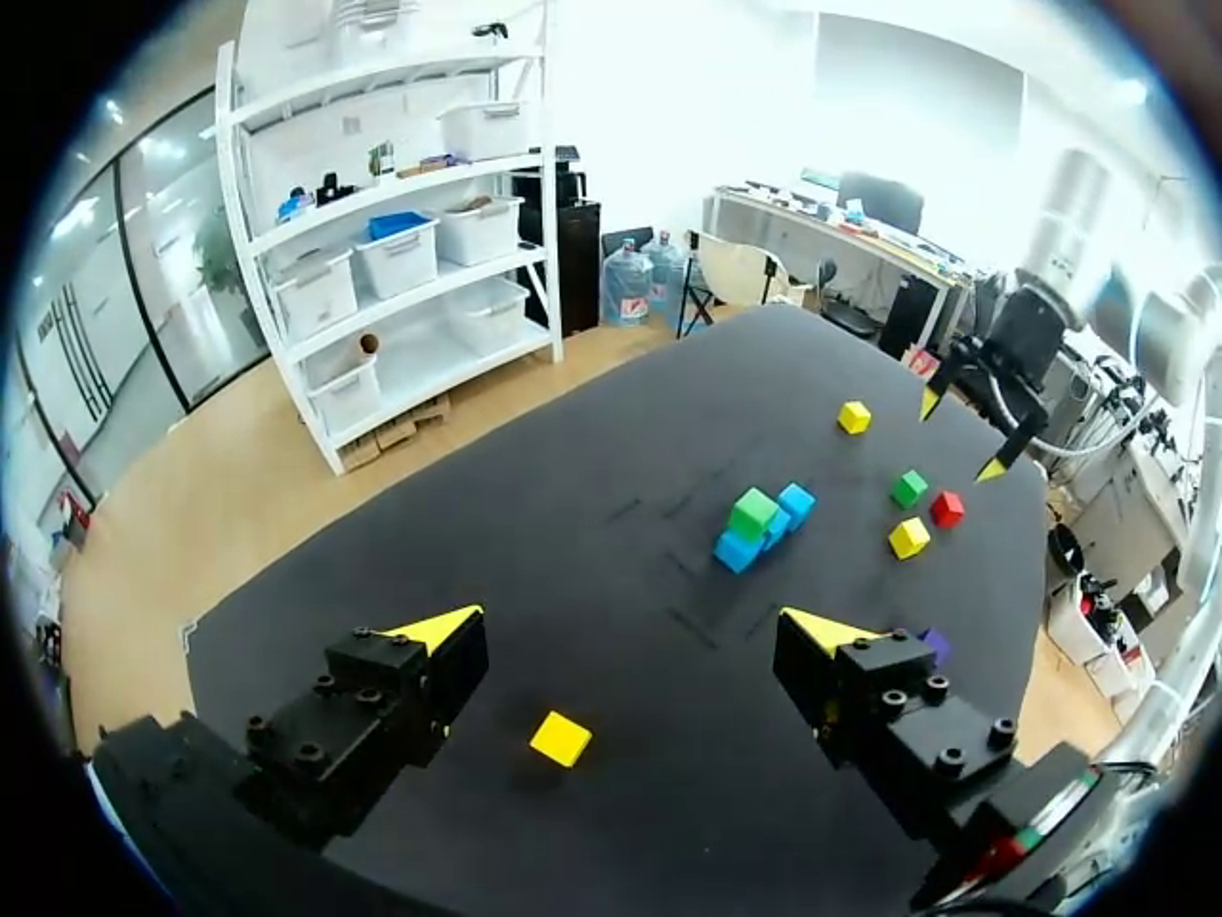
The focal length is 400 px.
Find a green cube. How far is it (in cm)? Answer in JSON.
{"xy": [753, 514], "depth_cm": 31.5}
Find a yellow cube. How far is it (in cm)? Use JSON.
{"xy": [562, 740], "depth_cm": 21.7}
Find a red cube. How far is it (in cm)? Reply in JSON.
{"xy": [948, 505], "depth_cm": 36.4}
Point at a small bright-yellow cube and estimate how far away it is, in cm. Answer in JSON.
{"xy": [854, 415], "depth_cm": 46.8}
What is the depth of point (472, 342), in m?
1.549
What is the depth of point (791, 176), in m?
2.331
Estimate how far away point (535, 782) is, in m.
0.214
